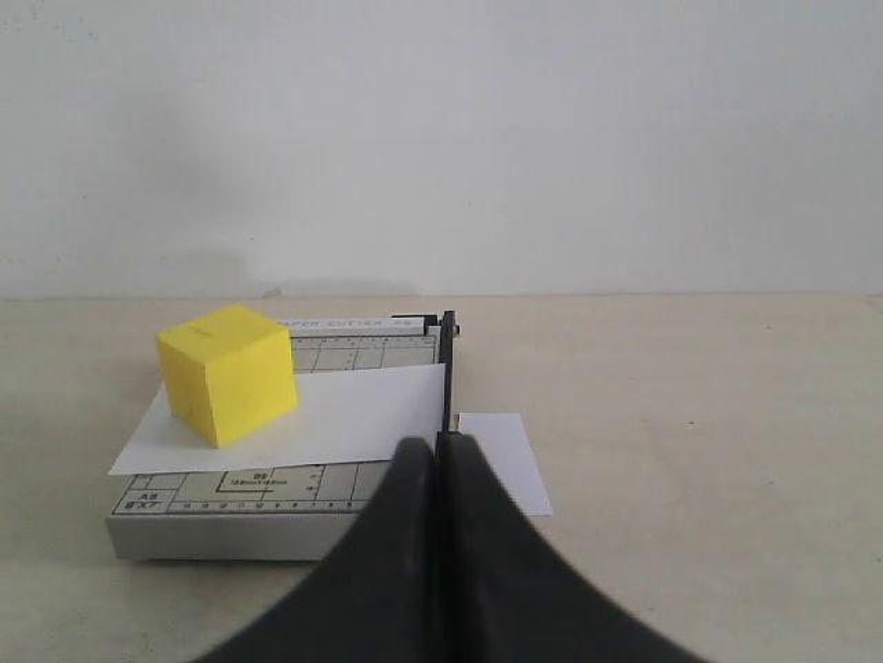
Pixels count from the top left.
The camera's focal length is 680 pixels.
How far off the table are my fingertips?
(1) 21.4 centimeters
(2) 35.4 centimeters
1
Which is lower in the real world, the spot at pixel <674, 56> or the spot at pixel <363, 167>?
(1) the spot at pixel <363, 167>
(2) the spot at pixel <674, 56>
1
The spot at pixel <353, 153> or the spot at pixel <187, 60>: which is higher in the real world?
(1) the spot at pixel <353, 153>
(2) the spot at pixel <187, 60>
2
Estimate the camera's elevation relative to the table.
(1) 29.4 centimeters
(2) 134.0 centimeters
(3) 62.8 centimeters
1
